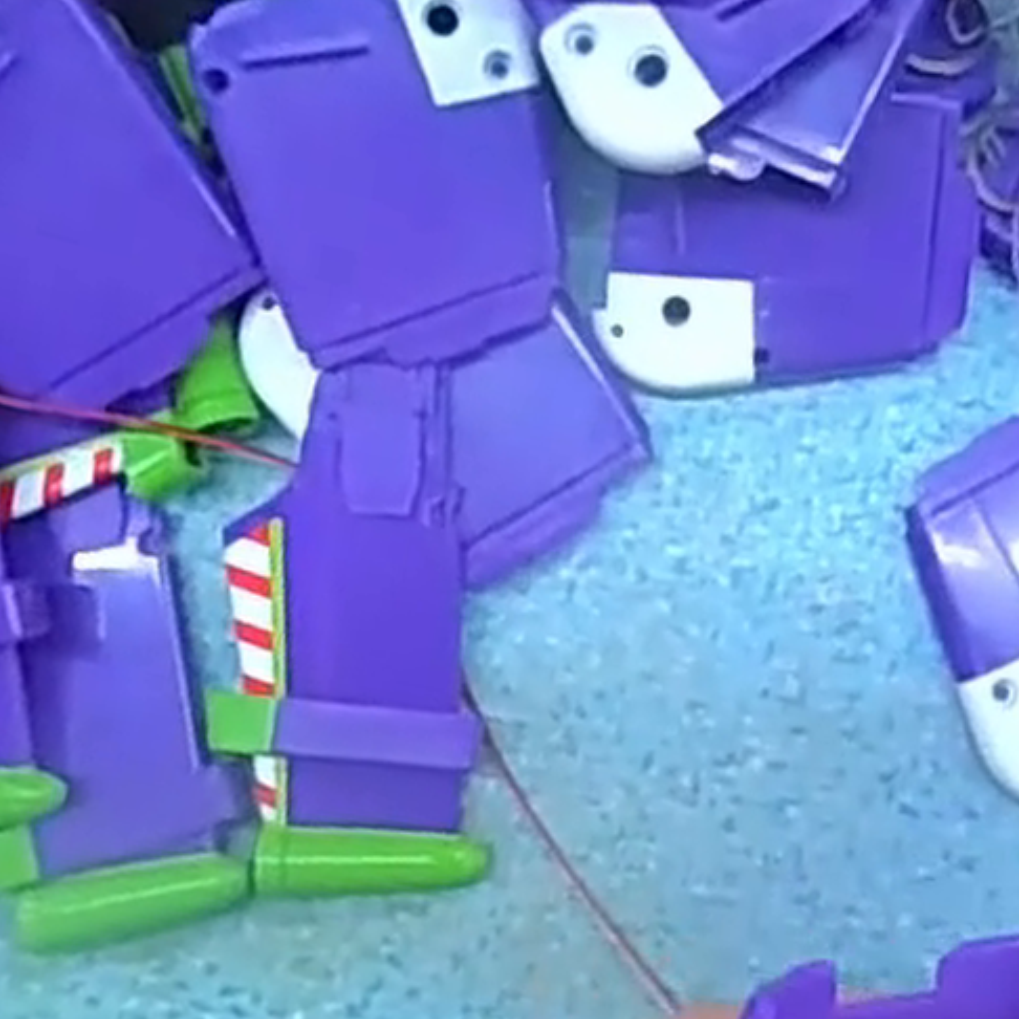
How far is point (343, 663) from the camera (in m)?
0.266
